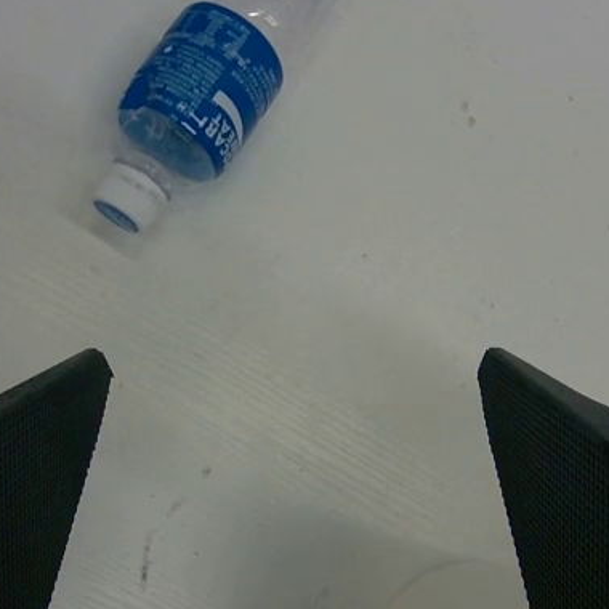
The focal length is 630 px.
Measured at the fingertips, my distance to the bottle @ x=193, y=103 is 0.19 m.
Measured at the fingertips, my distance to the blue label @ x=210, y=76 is 0.20 m.
